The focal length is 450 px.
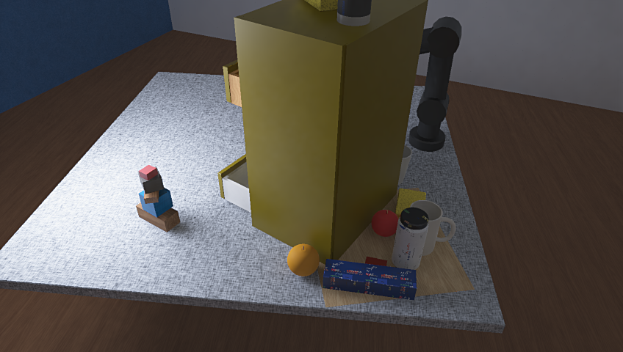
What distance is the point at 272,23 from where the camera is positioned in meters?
0.782

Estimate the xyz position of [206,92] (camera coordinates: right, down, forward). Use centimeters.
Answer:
(-38.9, -31.0, 168.0)

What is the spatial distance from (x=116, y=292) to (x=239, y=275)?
256 millimetres

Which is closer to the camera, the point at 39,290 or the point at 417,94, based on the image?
the point at 39,290

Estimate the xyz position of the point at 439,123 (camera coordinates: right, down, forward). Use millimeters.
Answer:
(385, -158, 1358)

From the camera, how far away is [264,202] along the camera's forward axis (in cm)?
102.8

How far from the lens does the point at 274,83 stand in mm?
827

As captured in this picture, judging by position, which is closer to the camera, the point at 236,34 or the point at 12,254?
the point at 236,34

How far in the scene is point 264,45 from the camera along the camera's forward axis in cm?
79.6

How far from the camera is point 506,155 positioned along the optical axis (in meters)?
2.605

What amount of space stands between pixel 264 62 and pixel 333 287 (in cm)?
47.7

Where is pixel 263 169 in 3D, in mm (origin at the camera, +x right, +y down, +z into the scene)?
(-103, -13, 972)

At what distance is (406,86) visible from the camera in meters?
0.990

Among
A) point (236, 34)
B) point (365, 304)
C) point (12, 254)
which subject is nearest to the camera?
point (236, 34)

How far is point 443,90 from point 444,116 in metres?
0.074

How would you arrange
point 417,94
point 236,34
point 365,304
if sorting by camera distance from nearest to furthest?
point 236,34 < point 365,304 < point 417,94

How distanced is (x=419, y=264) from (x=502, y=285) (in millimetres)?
1036

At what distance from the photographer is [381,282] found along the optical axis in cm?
92.5

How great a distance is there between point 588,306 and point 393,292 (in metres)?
1.264

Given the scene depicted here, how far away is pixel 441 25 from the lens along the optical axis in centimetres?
118.0

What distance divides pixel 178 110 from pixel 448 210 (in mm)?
961

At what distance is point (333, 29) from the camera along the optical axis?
0.762m
